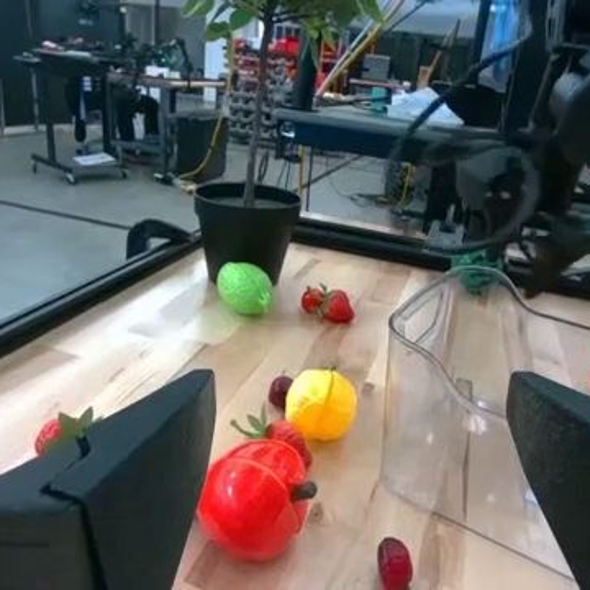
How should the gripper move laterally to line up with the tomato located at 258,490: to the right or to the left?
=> left
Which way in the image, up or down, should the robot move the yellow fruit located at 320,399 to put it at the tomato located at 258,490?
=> down
